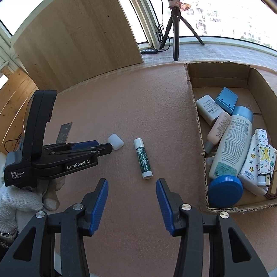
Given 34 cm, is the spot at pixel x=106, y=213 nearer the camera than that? Yes.
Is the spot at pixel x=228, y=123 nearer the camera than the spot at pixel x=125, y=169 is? Yes.
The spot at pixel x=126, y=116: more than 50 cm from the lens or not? No.
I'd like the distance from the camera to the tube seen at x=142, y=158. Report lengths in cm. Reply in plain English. It's 20.5 cm away.
